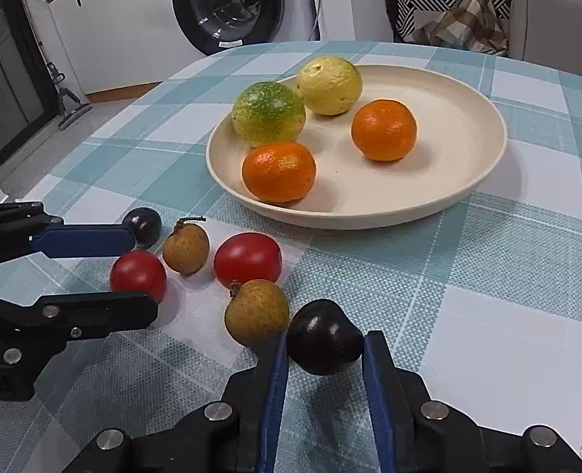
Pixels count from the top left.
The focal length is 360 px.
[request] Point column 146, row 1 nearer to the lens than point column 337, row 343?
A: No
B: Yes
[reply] A
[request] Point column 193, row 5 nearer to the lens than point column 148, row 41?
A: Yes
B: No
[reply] A
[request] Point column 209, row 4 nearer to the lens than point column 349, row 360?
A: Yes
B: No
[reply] B
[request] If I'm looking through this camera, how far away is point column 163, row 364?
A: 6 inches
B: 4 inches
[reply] A
